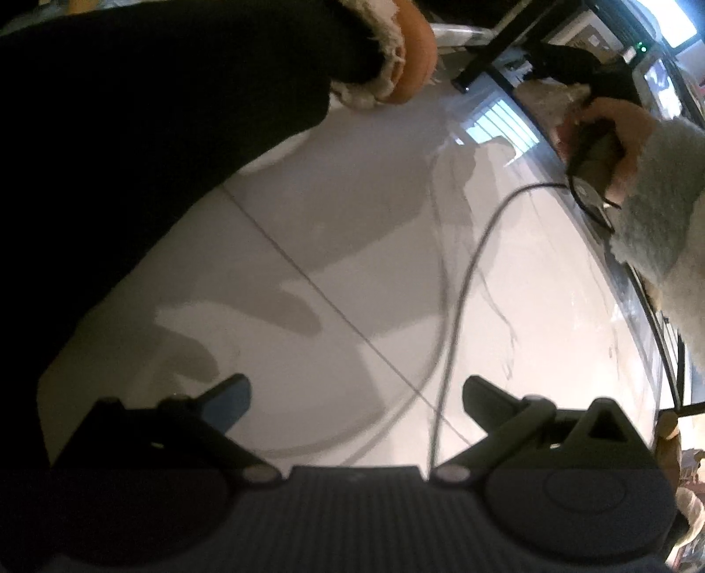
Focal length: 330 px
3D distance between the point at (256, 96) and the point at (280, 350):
0.14 meters
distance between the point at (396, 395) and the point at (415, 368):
0.02 meters
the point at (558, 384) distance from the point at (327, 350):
0.24 meters
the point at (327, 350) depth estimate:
0.19 meters
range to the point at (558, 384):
0.27 meters
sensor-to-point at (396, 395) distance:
0.20 meters
